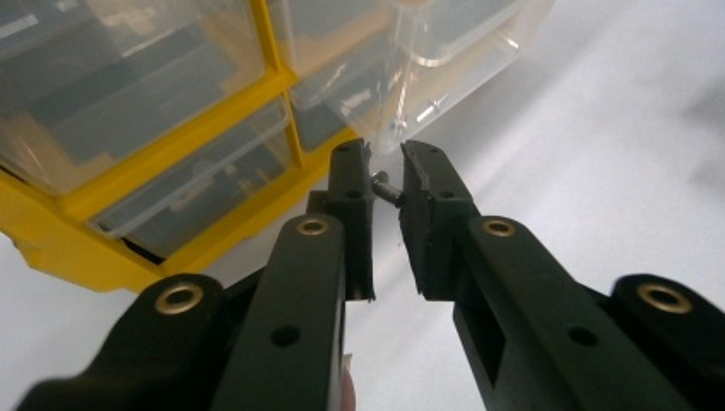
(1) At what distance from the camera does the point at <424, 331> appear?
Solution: About 25.4cm.
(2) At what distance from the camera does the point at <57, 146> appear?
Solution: About 14.4cm.
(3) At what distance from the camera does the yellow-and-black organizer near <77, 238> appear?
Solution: About 16.6cm.
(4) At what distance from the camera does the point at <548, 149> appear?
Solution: About 32.4cm.
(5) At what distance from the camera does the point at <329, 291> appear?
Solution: About 6.4cm.
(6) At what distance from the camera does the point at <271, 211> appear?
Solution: About 27.4cm.
